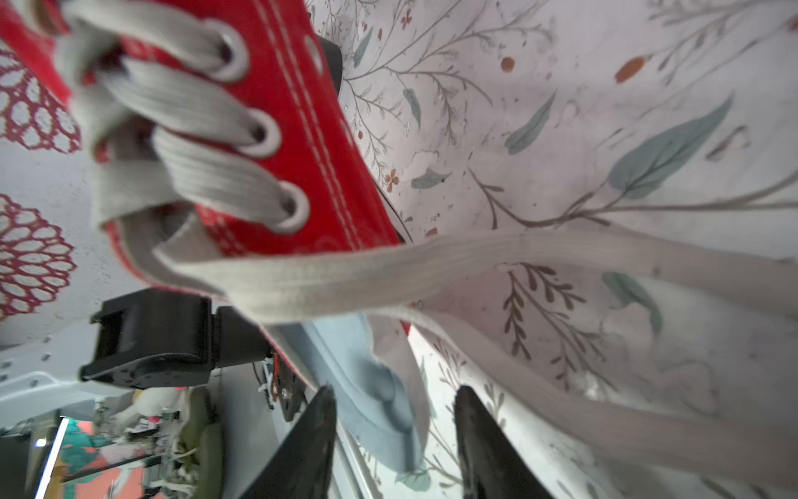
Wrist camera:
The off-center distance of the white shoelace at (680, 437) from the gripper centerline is 0.08 meters to the right.
